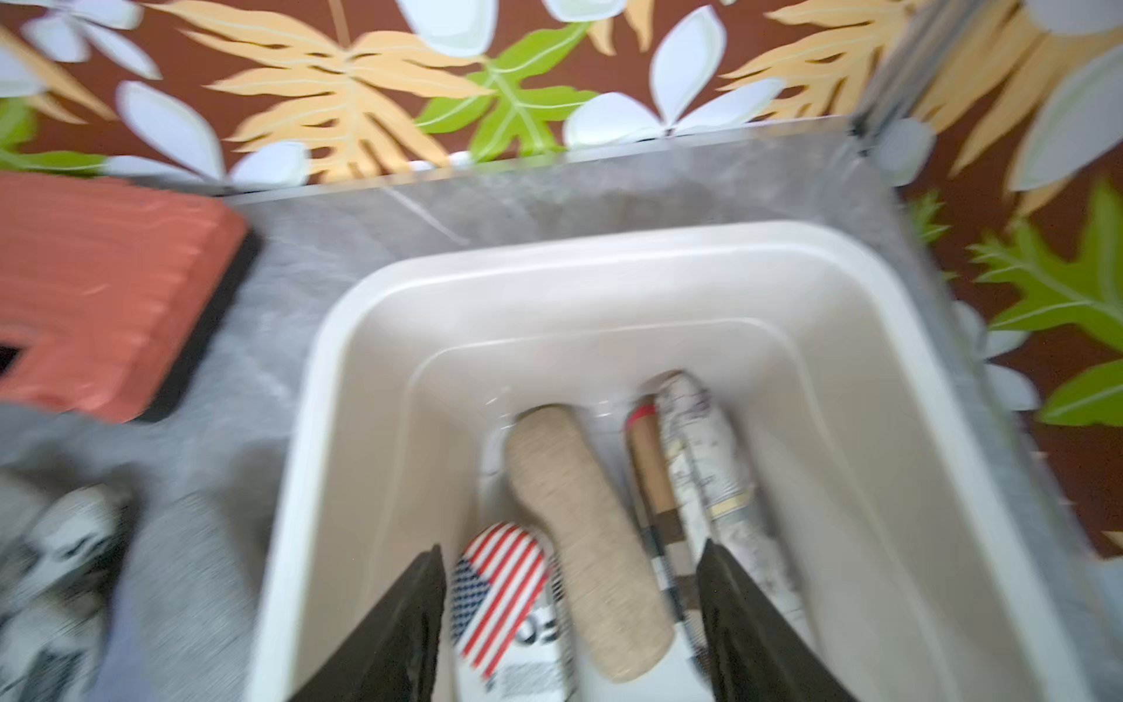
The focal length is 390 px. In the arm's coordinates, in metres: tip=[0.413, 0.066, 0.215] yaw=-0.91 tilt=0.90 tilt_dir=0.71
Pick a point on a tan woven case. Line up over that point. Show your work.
Tan woven case: at (584, 534)
Going straight down, the gripper lands at: (576, 559)
Error right in the picture: about 0.006 m
Error up in the picture: about 0.012 m
Picture right, in the arm's axes = (cos(yaw), sin(yaw)) = (cos(-0.91), sin(-0.91)) = (0.614, -0.790)
Picture up, in the arm's axes = (-sin(yaw), cos(yaw)) = (0.790, 0.614)
Move = error right * picture right + error up * picture up = 0.006 * (0.614, -0.790) + 0.012 * (0.790, 0.614) = (0.013, 0.003) m
Goal = tip + move = (0.413, 0.066) + (0.013, 0.003) = (0.426, 0.069) m
Distance to move = sqrt(0.013^2 + 0.003^2) = 0.013 m
Lined up already (within 0.02 m)? 0.013 < 0.02, so yes
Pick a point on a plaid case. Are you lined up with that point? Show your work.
Plaid case: at (653, 487)
Going straight down, the gripper lands at: (576, 559)
Error right in the picture: about 0.049 m
Error up in the picture: about 0.038 m
Picture right, in the arm's axes = (cos(yaw), sin(yaw)) = (cos(-0.91), sin(-0.91)) = (0.614, -0.790)
Picture up, in the arm's axes = (-sin(yaw), cos(yaw)) = (0.790, 0.614)
Move = error right * picture right + error up * picture up = 0.049 * (0.614, -0.790) + 0.038 * (0.790, 0.614) = (0.060, -0.015) m
Goal = tip + move = (0.413, 0.066) + (0.060, -0.015) = (0.473, 0.051) m
Distance to move = sqrt(0.060^2 + (-0.015)^2) = 0.062 m
Lined up (within 0.02 m)? 0.062 >= 0.02, so no
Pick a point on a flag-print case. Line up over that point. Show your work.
Flag-print case: at (505, 583)
Going straight down, the gripper lands at: (576, 559)
Error right in the picture: about -0.040 m
Error up in the picture: about -0.012 m
Picture right, in the arm's axes = (cos(yaw), sin(yaw)) = (cos(-0.91), sin(-0.91)) = (0.614, -0.790)
Picture up, in the arm's axes = (-sin(yaw), cos(yaw)) = (0.790, 0.614)
Move = error right * picture right + error up * picture up = -0.040 * (0.614, -0.790) + (-0.012) * (0.790, 0.614) = (-0.034, 0.024) m
Goal = tip + move = (0.413, 0.066) + (-0.034, 0.024) = (0.379, 0.090) m
Distance to move = sqrt((-0.034)^2 + 0.024^2) = 0.042 m
Lined up already (within 0.02 m)? 0.042 >= 0.02, so no
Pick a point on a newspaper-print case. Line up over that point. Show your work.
Newspaper-print case: at (704, 448)
Going straight down, the gripper lands at: (576, 559)
Error right in the picture: about 0.071 m
Error up in the picture: about 0.051 m
Picture right, in the arm's axes = (cos(yaw), sin(yaw)) = (cos(-0.91), sin(-0.91)) = (0.614, -0.790)
Picture up, in the arm's axes = (-sin(yaw), cos(yaw)) = (0.790, 0.614)
Move = error right * picture right + error up * picture up = 0.071 * (0.614, -0.790) + 0.051 * (0.790, 0.614) = (0.084, -0.025) m
Goal = tip + move = (0.413, 0.066) + (0.084, -0.025) = (0.497, 0.041) m
Distance to move = sqrt(0.084^2 + (-0.025)^2) = 0.088 m
Lined up already (within 0.02 m)? 0.088 >= 0.02, so no
